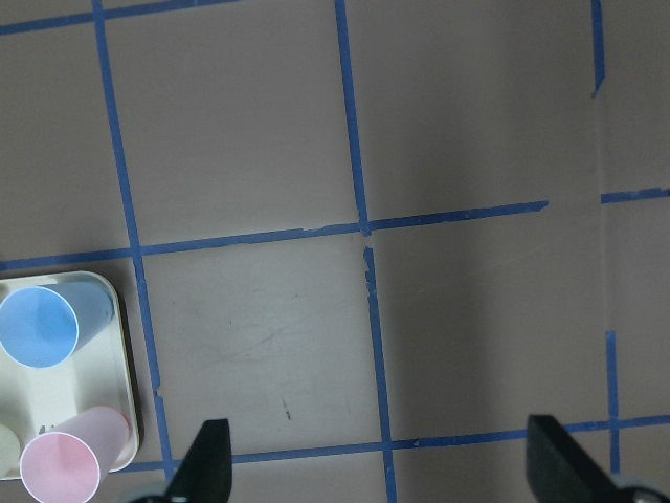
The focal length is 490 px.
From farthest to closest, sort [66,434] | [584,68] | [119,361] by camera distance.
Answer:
[119,361], [584,68], [66,434]

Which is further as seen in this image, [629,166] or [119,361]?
[119,361]

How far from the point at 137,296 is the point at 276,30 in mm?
300

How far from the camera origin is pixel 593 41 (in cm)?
46.0

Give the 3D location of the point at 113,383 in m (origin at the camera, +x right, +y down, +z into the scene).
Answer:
(-0.244, 0.141, 0.518)

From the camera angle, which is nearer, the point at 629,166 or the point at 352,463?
the point at 629,166

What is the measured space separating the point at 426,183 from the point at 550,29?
0.183 metres

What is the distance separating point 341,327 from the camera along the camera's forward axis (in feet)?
1.663

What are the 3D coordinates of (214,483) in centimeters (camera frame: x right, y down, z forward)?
(-3.1, 5.7, 11.8)

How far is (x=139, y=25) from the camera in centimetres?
46.7

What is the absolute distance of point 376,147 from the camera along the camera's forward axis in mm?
480

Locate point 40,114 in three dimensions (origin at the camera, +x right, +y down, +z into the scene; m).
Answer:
(-0.301, -0.134, 0.483)

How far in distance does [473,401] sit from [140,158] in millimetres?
423

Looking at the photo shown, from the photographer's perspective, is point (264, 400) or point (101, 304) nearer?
point (101, 304)

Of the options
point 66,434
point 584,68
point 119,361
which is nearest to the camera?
point 66,434

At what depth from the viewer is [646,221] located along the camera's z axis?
0.484 m

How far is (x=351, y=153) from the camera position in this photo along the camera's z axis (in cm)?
48.2

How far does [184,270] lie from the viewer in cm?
50.3

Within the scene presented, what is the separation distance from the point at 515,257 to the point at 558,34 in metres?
0.215

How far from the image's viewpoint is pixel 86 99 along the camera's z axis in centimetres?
47.9

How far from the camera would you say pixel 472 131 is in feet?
1.561

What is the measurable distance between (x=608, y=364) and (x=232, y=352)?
15.41 inches

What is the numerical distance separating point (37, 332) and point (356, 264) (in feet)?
1.021
